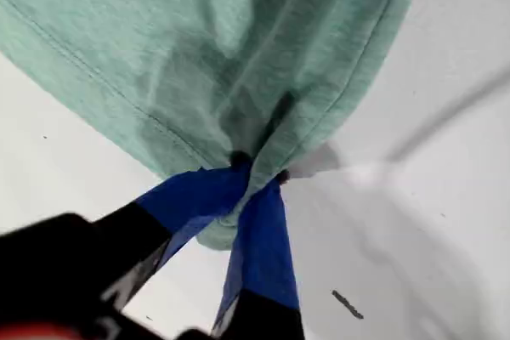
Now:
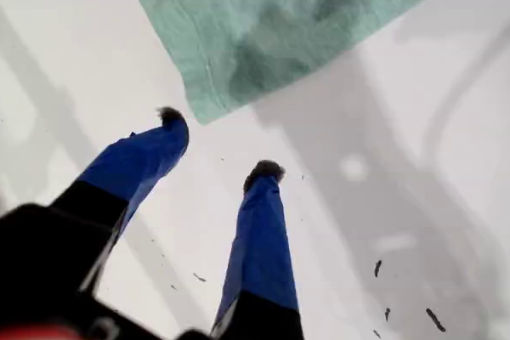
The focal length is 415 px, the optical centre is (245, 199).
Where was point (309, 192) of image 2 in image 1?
[136, 165]
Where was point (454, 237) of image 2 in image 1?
[299, 187]
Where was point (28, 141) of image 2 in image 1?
out of view
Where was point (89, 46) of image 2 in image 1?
out of view
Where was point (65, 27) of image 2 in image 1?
out of view
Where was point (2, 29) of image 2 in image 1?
out of view
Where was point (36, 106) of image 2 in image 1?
out of view
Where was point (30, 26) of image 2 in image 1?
out of view
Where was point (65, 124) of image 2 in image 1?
out of view
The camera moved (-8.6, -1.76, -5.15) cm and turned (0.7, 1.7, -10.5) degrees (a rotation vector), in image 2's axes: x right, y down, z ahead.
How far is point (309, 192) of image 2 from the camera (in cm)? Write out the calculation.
In image 1: (136, 165)
Lens distortion: small
Corrected for the turn = (136, 165) rotated by (-0.7, -1.7, 10.5) degrees = (131, 149)
Disparity in x = 131 − 309 = -178 px
Pixels from centre = 131 − 245 = -114 px
Depth = (focal length × move right − pixels from centre × move ahead) ÷ disparity = (415 × (-8.6) − (-114) × (-5.15)) ÷ (-178) = (-3569 − 587.1) ÷ (-178) = -4156.1 ÷ (-178) = 23.3 cm
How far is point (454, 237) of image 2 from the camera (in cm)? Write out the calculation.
In image 1: (299, 187)
Lens distortion: small
Corrected for the turn = (299, 187) rotated by (-0.7, -1.7, 10.5) degrees = (287, 201)
Disparity in x = 287 − 454 = -167 px
Pixels from centre = 287 − 245 = 42 px
Depth = (focal length × move right − pixels from centre × move ahead) ÷ disparity = (415 × (-8.6) − 42 × (-5.15)) ÷ (-167) = (-3569 − (-216.3)) ÷ (-167) = -3352.7 ÷ (-167) = 20.1 cm
